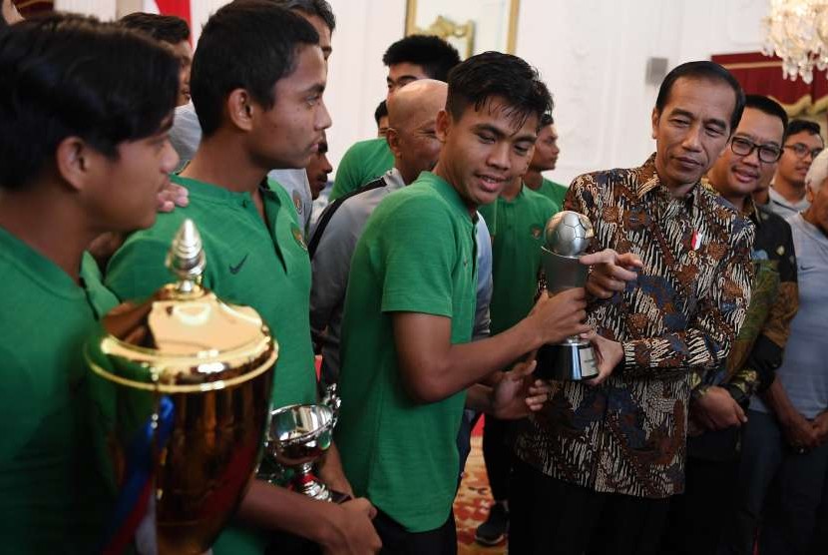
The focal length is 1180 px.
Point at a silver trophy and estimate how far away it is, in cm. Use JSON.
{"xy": [559, 279], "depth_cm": 201.4}
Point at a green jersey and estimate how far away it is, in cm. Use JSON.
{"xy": [371, 378], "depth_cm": 197.1}
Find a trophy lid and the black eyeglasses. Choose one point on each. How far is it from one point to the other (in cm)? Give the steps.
Trophy lid: pixel (183, 333), depth ≈ 131.8 cm
Black eyeglasses: pixel (751, 146), depth ≈ 283.4 cm
Gap in the image plane ≈ 113.8 cm
Depth gap = 283.4 - 131.8 = 151.6 cm
Total distance = sqrt(gap in the image plane^2 + depth gap^2) = sqrt(113.8^2 + 151.6^2) = 189.6 cm
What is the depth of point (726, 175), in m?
2.81
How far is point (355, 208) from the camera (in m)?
2.47
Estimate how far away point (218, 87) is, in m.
1.71
